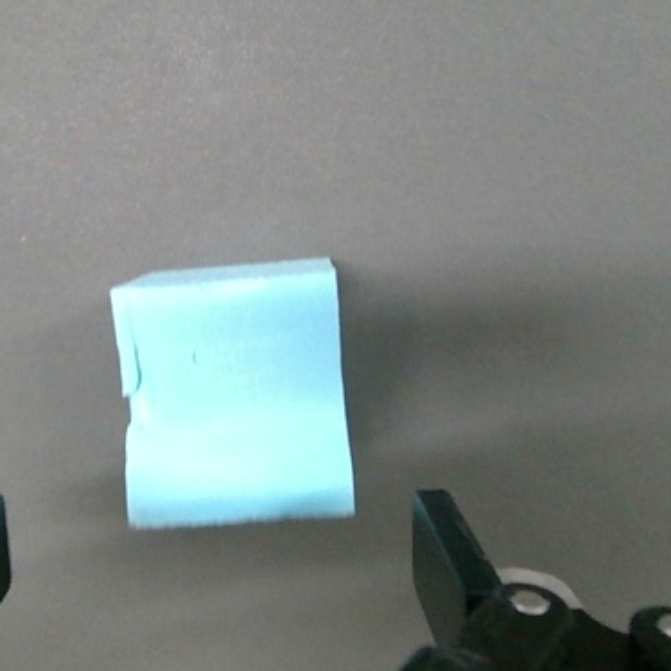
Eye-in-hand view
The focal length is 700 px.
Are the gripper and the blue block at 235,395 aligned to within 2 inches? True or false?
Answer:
True
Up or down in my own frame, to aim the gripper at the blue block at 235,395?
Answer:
Up
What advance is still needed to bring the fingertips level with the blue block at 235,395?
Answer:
Roughly 0.2 inches
